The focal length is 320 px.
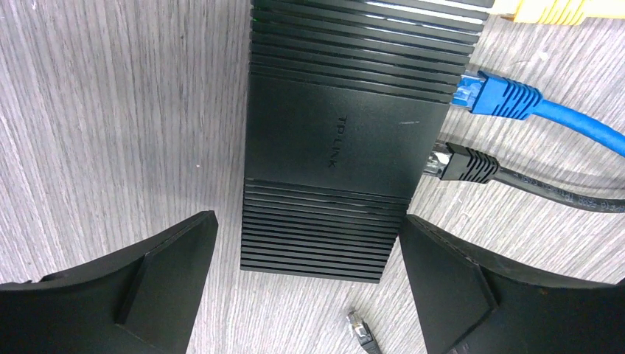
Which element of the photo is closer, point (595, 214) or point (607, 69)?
point (607, 69)

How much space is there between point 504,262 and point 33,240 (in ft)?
0.728

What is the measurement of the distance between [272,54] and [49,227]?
160 mm

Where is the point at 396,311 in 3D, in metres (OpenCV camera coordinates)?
(0.055, 0.088, 0.209)

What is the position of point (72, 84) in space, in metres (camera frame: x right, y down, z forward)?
(-0.094, -0.037, 0.124)

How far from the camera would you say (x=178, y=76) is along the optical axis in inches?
4.81

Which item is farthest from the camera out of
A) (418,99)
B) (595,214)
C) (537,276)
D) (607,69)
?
(595,214)

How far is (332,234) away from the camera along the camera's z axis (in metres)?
0.131

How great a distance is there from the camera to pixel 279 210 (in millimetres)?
125

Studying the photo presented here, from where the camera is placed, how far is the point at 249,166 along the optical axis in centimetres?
11.4

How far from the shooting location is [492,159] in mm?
127

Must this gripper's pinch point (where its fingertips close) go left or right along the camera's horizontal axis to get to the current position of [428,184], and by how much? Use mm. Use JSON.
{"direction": "right", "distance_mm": 58}

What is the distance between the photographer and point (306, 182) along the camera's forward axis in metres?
0.118

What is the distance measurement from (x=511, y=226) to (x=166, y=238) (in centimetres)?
16.5

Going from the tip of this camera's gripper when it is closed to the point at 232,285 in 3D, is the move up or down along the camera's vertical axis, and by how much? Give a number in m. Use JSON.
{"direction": "down", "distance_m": 0.047}

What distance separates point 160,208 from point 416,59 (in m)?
0.135

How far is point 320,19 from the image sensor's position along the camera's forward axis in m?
0.087

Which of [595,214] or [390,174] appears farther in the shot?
[595,214]

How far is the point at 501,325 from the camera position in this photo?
69 mm

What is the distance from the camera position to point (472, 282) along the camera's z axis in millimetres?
81

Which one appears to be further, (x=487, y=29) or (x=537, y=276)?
(x=487, y=29)

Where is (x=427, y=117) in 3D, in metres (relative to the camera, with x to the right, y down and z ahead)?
(0.037, -0.019, 0.103)

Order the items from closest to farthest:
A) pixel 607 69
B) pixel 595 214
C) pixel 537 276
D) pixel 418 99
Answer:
1. pixel 537 276
2. pixel 418 99
3. pixel 607 69
4. pixel 595 214

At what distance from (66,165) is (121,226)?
1.56 inches

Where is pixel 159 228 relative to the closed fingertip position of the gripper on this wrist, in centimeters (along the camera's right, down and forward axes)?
(-7.7, 0.9, 1.8)

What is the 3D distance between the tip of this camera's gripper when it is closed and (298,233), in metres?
0.018

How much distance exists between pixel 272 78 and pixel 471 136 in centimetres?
9.1
